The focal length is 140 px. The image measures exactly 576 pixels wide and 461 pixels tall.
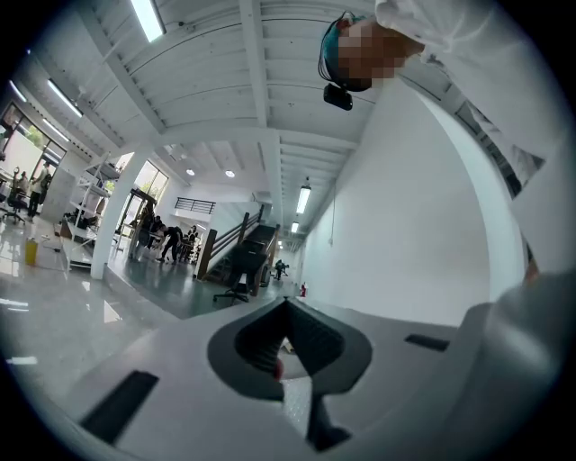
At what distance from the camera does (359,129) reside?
4.564 ft

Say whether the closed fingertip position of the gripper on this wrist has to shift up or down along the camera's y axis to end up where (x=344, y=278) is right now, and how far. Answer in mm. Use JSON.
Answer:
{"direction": "down", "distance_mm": 504}

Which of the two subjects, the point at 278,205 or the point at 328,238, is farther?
the point at 278,205

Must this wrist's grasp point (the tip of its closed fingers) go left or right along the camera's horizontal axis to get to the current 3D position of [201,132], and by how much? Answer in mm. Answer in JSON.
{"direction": "left", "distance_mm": 1294}

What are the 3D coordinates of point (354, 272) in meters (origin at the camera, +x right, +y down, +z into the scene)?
(0.656, 0.424, 1.254)

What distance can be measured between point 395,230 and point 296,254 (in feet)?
14.430

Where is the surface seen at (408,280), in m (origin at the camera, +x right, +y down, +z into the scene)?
(0.645, 0.273, 0.570)

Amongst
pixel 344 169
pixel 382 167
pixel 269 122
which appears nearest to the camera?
pixel 382 167

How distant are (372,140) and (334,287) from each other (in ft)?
5.995

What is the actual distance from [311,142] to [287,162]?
641 mm

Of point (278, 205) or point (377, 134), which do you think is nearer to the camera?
point (377, 134)

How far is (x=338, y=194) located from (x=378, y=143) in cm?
122.1

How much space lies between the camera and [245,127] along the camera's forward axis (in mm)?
1467

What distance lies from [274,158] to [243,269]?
181.5 cm

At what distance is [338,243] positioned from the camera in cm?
185.9

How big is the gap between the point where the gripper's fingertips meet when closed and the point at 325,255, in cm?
247.8

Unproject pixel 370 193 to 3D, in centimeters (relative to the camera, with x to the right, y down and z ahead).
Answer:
(79.0, -35.9, 117.7)

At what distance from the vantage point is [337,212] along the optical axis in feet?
7.268

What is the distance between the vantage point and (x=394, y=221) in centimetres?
78.9

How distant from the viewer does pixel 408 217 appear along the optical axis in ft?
2.159

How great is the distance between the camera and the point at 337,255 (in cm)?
184.5

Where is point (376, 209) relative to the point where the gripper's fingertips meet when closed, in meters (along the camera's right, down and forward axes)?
(0.742, -0.232, 0.926)

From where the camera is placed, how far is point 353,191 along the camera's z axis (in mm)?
1620

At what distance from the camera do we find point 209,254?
2.965m

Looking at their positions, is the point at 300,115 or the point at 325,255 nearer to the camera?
the point at 300,115

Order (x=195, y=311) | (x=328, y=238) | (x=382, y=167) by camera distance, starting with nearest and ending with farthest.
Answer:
(x=382, y=167) → (x=195, y=311) → (x=328, y=238)

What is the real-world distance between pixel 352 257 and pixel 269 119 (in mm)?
1988
